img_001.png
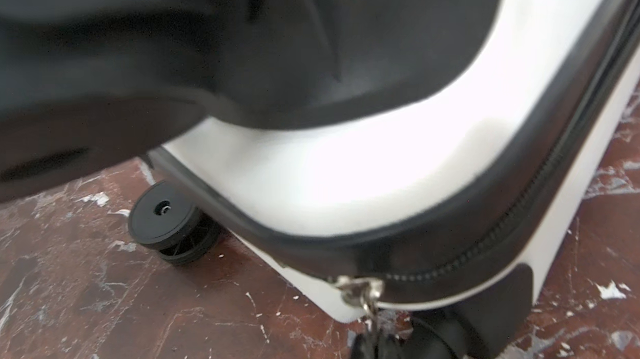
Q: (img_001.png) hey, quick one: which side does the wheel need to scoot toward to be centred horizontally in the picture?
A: Right.
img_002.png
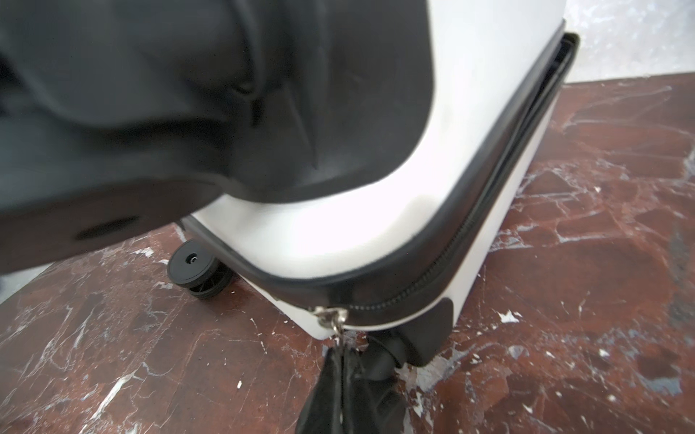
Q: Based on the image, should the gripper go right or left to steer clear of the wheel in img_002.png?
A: Right.
